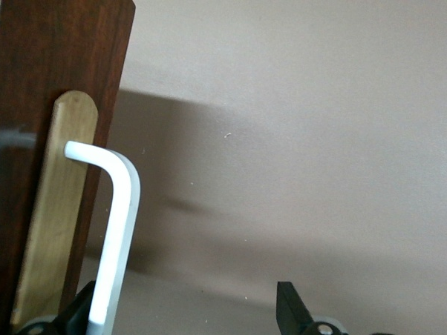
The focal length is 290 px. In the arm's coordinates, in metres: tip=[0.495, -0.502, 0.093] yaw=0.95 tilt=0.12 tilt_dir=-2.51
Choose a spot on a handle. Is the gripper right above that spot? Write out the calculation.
Handle: pixel (116, 222)
Spot straight below the gripper: (213, 242)
Error right in the picture: about -0.019 m
Error up in the picture: about 0.049 m
Picture right, in the arm's axes = (cos(yaw), sin(yaw)) = (cos(0.95), sin(0.95)) = (0.582, 0.813)
Picture up, in the arm's axes = (-sin(yaw), cos(yaw)) = (-0.813, 0.582)
Move = error right * picture right + error up * picture up = -0.019 * (0.582, 0.813) + 0.049 * (-0.813, 0.582) = (-0.051, 0.013) m
Goal = tip + move = (0.495, -0.502) + (-0.051, 0.013) = (0.444, -0.489) m
Distance to move = sqrt((-0.051)^2 + 0.013^2) = 0.053 m
Lined up (within 0.02 m)? 0.053 >= 0.02, so no
